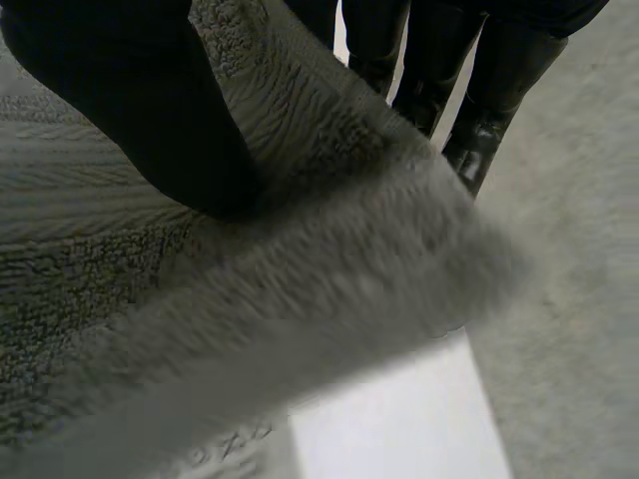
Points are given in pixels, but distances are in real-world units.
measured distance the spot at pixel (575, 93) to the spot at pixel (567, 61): 41 millimetres
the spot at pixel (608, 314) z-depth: 446 millimetres
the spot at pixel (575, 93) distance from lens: 462 millimetres
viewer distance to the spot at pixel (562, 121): 470 millimetres
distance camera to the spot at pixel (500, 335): 512 millimetres
